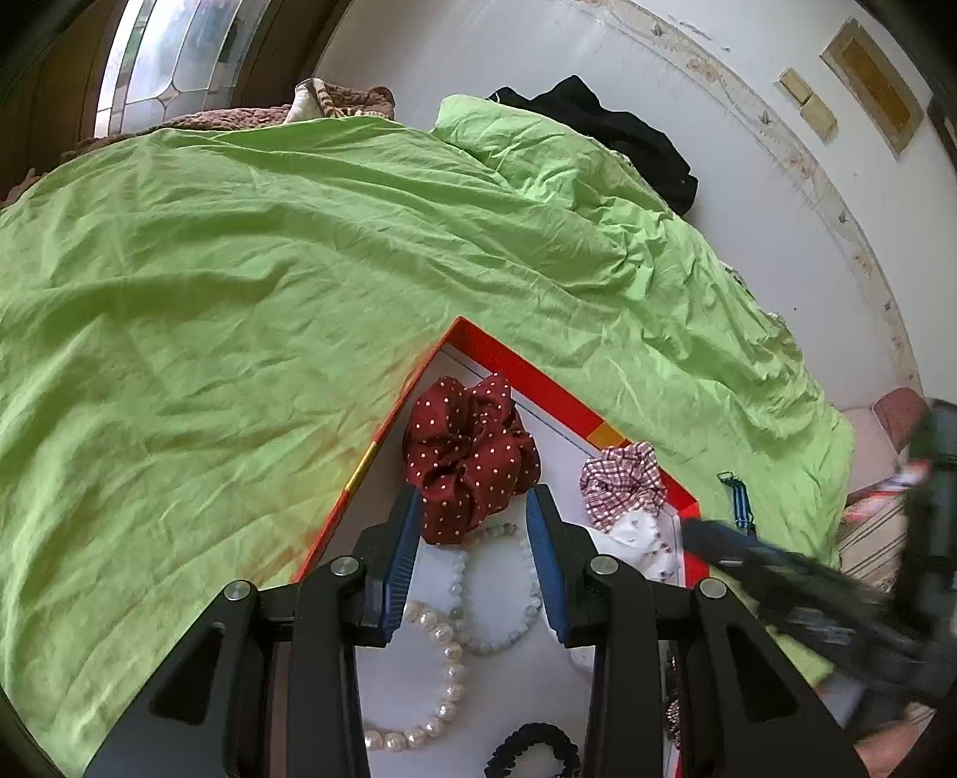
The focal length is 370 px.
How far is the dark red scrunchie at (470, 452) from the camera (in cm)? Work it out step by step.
Actual span ≈ 6.3 cm
Edge pixels: (446, 376), (486, 515)
Apparent span = √((486 - 446)² + (515 - 376)²) = 145 px
Distance = focal length · actual span / apparent span = 370 · 6.3 / 145 = 16.1 cm
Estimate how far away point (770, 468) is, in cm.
49.7
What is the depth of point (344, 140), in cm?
33.0
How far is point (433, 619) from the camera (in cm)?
12.9
